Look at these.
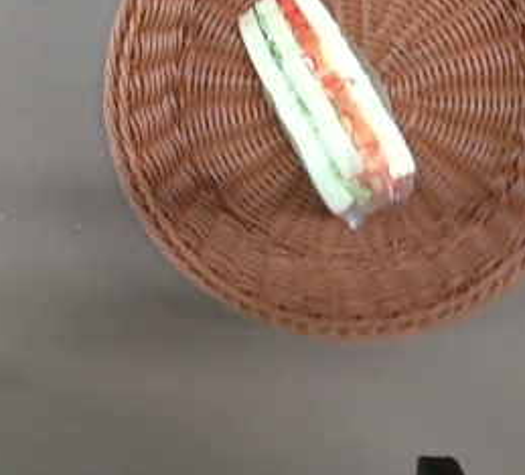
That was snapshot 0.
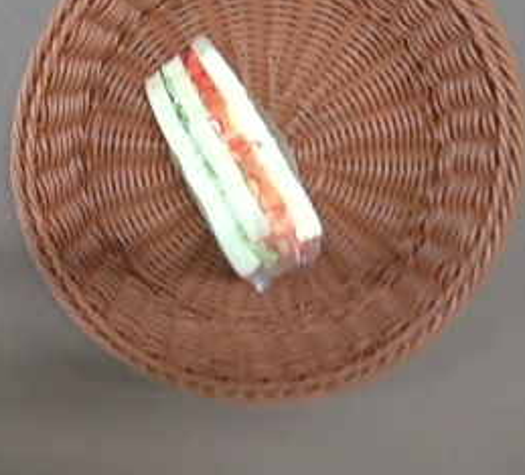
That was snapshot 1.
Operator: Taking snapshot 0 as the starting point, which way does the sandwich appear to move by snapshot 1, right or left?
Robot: left
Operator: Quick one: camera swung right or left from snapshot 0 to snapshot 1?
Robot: right
